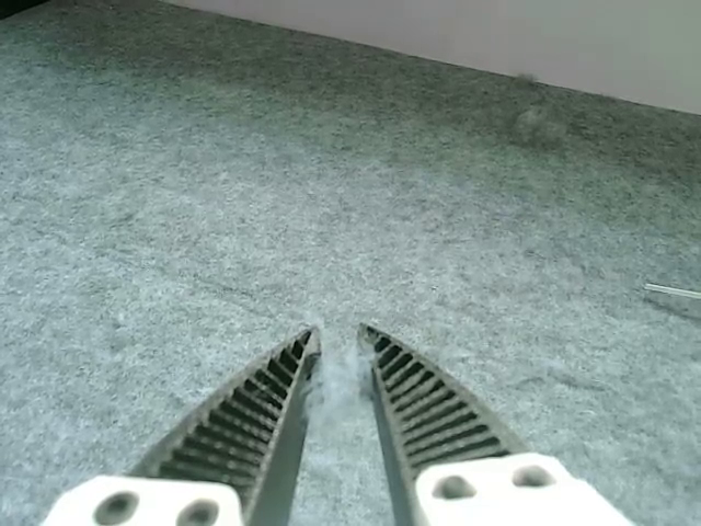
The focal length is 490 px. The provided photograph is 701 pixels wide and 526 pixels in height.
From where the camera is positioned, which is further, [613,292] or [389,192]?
[389,192]

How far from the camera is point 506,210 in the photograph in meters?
0.30

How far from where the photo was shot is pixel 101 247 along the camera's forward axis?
26.4cm

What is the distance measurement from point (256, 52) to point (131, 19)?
0.13 metres

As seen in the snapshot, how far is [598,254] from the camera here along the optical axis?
280mm

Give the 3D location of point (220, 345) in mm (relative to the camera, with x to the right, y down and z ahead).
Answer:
(-60, 38, 228)

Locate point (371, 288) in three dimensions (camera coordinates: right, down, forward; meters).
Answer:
(0.011, 0.013, 0.255)

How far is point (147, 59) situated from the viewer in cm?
40.8

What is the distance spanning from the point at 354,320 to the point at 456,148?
0.543 feet

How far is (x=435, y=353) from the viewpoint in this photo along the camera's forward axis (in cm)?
23.0

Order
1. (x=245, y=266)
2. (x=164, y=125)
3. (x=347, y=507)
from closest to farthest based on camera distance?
(x=347, y=507) < (x=245, y=266) < (x=164, y=125)

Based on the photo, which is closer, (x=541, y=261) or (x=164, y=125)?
(x=541, y=261)

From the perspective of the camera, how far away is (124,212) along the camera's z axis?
0.931ft

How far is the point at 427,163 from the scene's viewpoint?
13.00 inches

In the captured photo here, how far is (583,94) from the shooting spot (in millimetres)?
405

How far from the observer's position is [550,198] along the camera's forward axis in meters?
0.31

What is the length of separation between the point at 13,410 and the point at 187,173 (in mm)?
164

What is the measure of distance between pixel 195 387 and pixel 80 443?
47mm

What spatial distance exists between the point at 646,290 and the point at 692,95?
0.713 feet

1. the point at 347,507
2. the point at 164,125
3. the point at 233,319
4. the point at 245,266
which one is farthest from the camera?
the point at 164,125

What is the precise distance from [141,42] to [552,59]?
34.6 centimetres

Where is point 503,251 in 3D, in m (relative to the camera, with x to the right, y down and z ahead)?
(0.086, -0.007, 0.278)

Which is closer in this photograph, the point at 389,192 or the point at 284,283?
the point at 284,283
